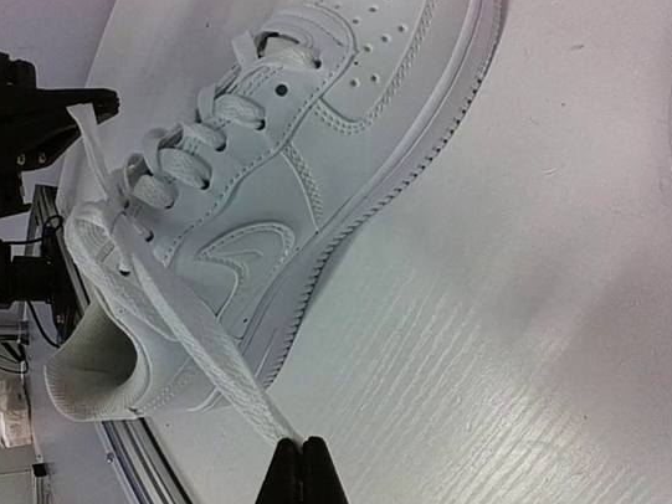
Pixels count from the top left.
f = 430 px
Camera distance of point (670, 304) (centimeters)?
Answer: ~11.3 cm.
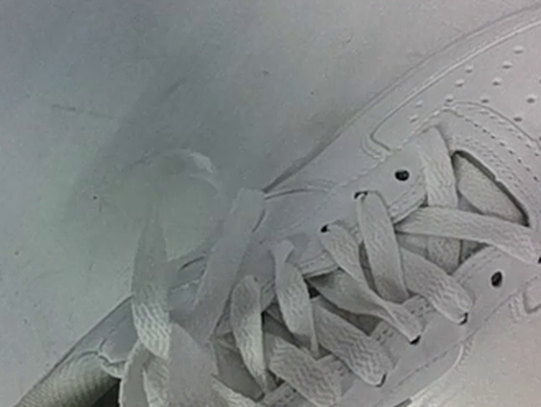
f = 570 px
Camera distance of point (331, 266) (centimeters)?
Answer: ~14.1 cm.
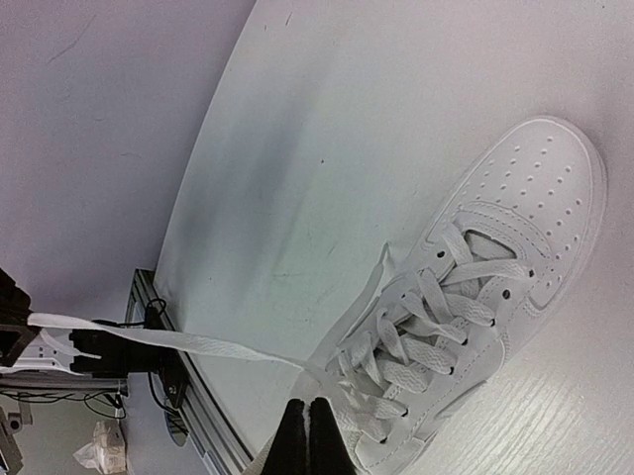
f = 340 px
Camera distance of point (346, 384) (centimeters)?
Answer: ~13.7 cm.
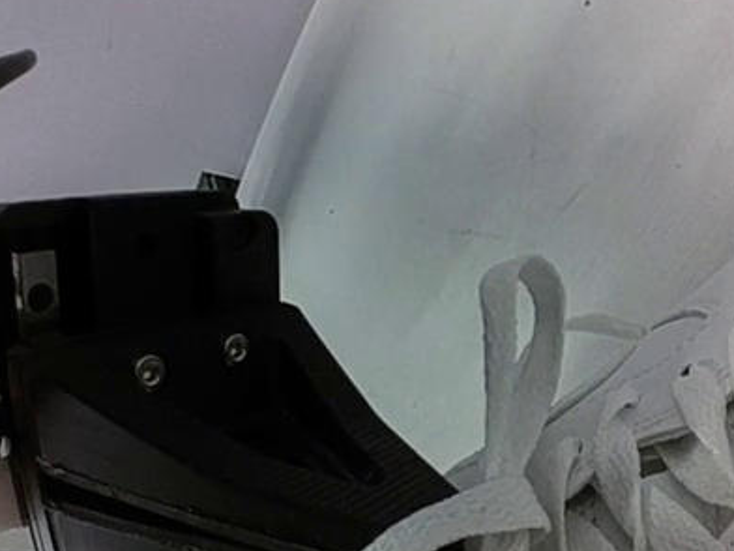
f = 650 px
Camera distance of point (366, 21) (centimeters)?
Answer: ~44.4 cm.
